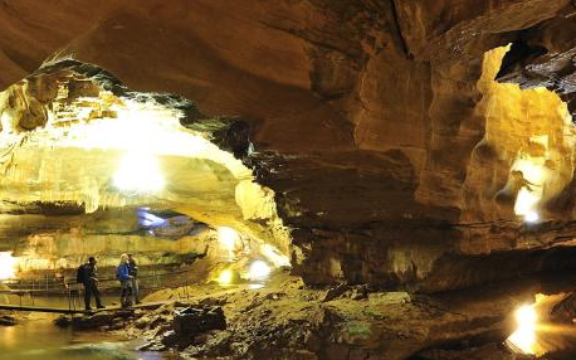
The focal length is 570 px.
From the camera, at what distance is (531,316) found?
15.1 metres

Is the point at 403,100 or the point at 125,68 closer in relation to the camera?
the point at 125,68

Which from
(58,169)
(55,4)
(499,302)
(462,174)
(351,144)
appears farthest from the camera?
(58,169)

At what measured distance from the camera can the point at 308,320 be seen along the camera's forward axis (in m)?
9.99

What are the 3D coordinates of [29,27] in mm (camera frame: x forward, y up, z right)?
(4732, 1231, -2125)

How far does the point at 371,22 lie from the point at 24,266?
779 inches

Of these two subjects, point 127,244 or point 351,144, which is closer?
point 351,144

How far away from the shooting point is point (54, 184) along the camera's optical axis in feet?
49.1

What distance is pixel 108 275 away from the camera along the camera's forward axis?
22.3 meters

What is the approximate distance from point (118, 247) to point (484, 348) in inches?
639

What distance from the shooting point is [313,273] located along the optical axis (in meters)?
11.8

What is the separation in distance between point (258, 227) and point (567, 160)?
7897 millimetres

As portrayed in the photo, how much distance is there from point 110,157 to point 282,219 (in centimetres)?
578

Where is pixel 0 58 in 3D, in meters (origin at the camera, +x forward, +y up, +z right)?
(4.70, 0.98, -2.37)

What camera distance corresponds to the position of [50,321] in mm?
15013

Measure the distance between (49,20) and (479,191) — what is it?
7659mm

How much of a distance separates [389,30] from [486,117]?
2.80 m

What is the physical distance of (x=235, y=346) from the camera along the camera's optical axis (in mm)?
9901

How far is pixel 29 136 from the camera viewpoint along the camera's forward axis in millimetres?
12409

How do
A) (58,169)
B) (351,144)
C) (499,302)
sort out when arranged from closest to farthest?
(351,144)
(499,302)
(58,169)

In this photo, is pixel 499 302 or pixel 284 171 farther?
pixel 499 302

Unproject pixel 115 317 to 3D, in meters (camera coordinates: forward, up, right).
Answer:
(13.72, -3.47, -4.35)

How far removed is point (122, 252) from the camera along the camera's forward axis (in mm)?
22591
